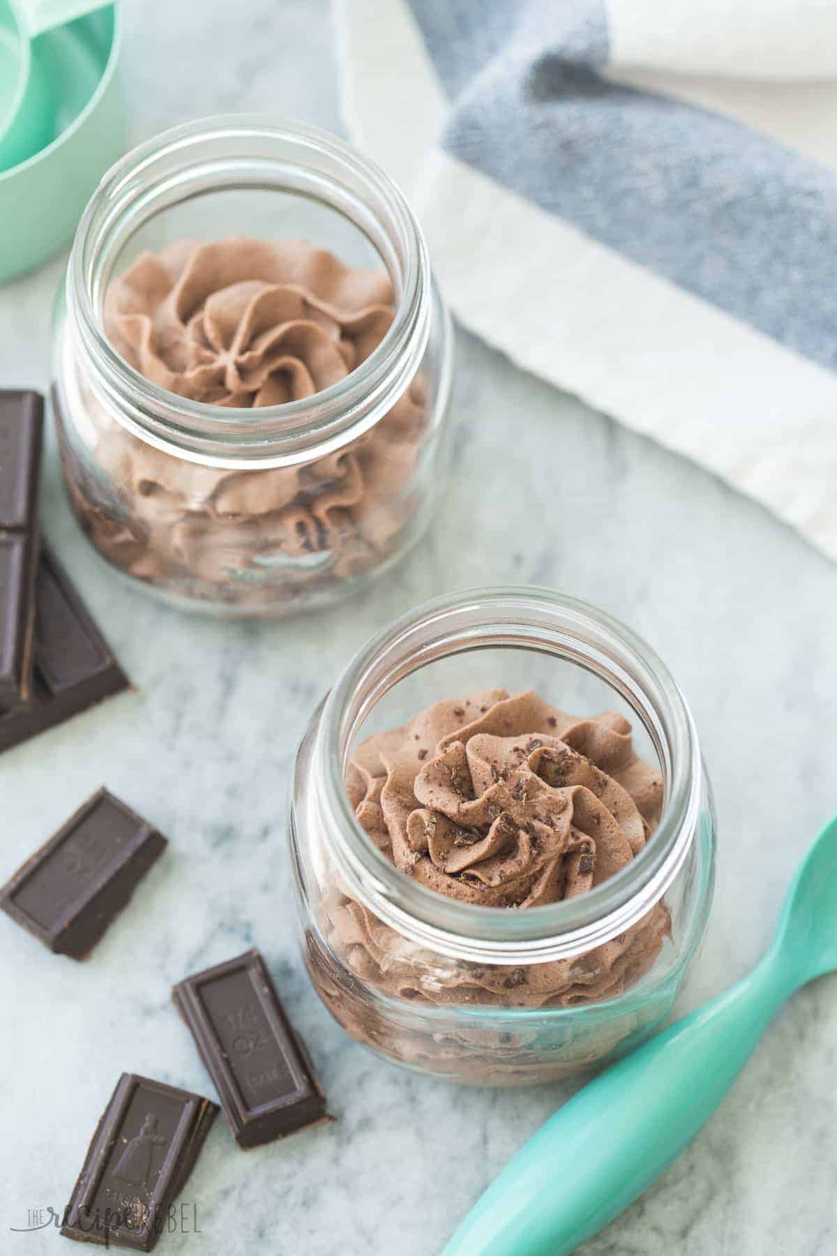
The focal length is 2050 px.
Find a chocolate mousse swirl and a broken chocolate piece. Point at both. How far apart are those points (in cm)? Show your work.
Chocolate mousse swirl: at (249, 362), depth ≈ 40.7 cm
Broken chocolate piece: at (250, 1051), depth ≈ 40.7 cm
Offset across the image ≈ 13.7 cm
Depth offset = 40.7 − 40.7 = 0.0 cm
Total distance = √(offset across the image² + depth offset²) = √(13.7² + 0.0²) = 13.7 cm
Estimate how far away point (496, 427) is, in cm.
46.6
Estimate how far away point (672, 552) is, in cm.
45.7
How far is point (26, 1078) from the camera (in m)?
0.414
